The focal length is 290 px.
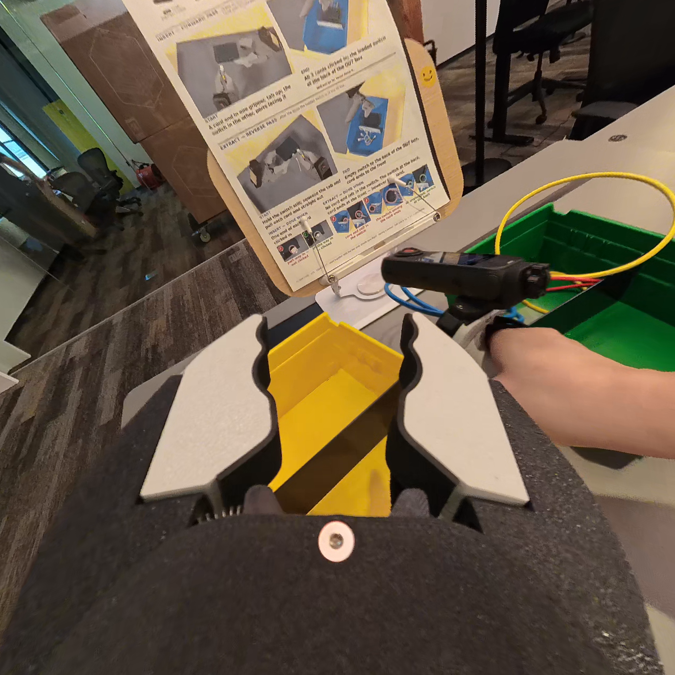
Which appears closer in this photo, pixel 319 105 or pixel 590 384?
pixel 590 384

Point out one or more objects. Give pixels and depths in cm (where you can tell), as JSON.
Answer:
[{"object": "instruction board", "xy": [331, 155], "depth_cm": 39.8}, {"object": "grey table", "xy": [558, 167], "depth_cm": 67.1}, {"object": "green bin", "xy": [604, 246], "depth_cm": 40.2}, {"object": "yellow bin", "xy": [331, 371], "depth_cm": 45.0}, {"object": "black divider", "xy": [331, 451], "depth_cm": 30.1}, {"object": "yellow cord", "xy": [605, 176]}]

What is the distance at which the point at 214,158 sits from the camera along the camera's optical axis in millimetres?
366

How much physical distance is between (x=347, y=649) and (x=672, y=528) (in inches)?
15.83

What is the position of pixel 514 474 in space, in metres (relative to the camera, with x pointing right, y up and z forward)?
(0.039, -0.030, 0.064)

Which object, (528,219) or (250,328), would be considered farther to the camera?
(528,219)

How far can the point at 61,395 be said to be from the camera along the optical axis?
2.10 m

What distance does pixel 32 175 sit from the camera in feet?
13.51

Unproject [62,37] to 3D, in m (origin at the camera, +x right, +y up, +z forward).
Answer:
(-1.766, 1.922, 1.889)

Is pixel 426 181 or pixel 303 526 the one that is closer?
pixel 303 526

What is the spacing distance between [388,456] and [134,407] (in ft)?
2.28

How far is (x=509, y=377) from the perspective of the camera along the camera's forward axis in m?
0.20

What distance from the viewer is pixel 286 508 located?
0.30 metres

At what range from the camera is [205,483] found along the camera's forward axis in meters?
0.06

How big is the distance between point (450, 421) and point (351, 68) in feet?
1.54

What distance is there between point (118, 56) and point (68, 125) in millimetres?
4145

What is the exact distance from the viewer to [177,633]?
0.04m

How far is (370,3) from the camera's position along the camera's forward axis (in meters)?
0.36
